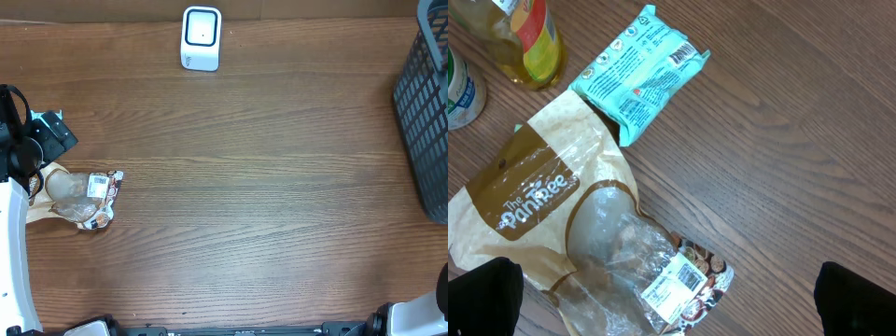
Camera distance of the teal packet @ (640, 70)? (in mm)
Depth: 274 mm.
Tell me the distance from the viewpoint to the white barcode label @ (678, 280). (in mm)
Close to 254 mm.
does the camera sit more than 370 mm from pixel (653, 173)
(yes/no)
no
